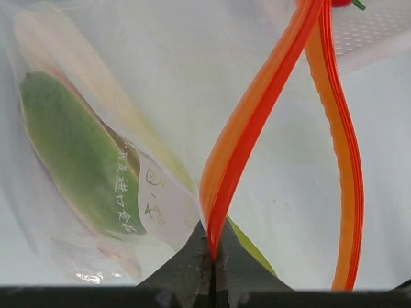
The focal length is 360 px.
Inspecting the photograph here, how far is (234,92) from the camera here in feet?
1.19

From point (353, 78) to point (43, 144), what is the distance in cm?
32.3

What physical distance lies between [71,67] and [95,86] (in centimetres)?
2.3

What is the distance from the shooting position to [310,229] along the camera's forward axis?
16.43 inches

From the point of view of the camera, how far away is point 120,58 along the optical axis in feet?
1.07

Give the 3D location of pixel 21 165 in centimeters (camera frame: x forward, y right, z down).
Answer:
(31.5, -15.9, 1.0)

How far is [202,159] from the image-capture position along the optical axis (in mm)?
362

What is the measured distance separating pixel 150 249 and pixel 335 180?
22.5 cm

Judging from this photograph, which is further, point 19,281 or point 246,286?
point 19,281

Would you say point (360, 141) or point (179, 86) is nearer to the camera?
point (179, 86)

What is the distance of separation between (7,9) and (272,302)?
333 mm

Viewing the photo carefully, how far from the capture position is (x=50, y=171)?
0.32m

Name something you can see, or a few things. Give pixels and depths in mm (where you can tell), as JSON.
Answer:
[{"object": "red-orange zipper strip", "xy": [238, 135]}, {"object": "white label", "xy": [162, 205]}, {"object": "green-and-white scallion", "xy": [72, 152], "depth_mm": 310}]

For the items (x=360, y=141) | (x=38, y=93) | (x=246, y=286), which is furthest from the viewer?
(x=360, y=141)

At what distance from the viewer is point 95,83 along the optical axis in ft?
1.03

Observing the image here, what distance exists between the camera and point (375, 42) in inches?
11.56

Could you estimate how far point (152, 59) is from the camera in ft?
1.10

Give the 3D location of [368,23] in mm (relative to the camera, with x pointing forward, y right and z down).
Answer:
(345, 154, -124)
